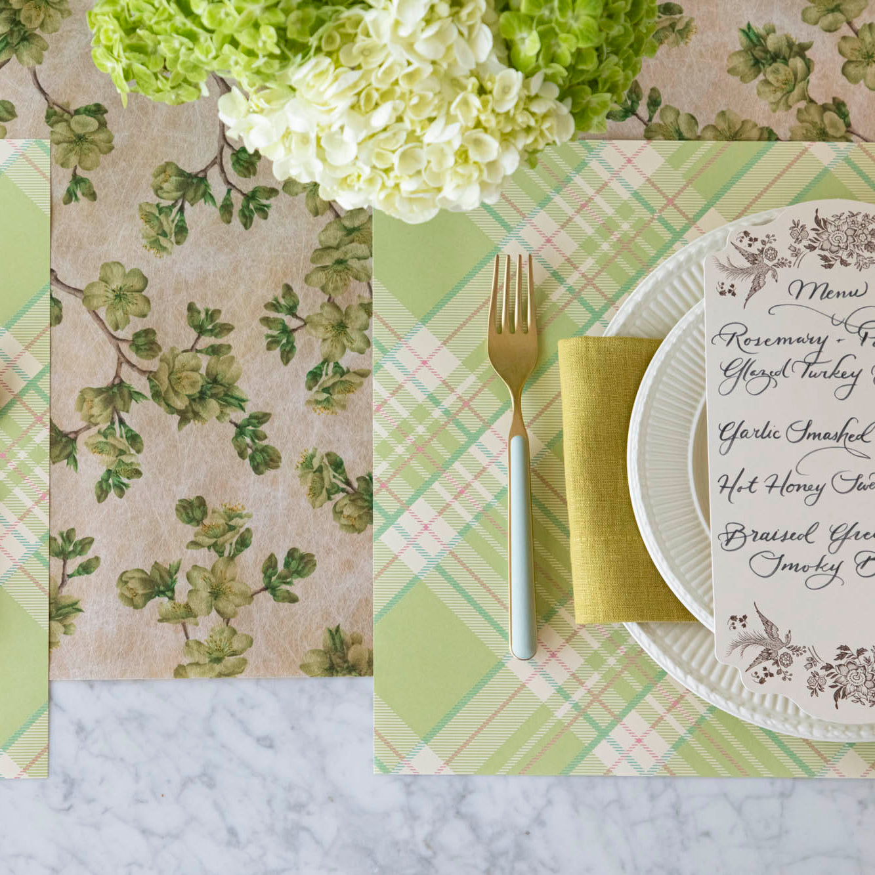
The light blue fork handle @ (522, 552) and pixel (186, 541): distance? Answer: Approx. 17.4cm
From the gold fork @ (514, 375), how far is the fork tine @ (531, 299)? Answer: Approx. 4.0cm
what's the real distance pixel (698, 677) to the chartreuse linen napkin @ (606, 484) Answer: Approx. 10.4cm
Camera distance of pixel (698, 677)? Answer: Approx. 59.2cm
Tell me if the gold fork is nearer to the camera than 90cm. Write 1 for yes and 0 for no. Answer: 1
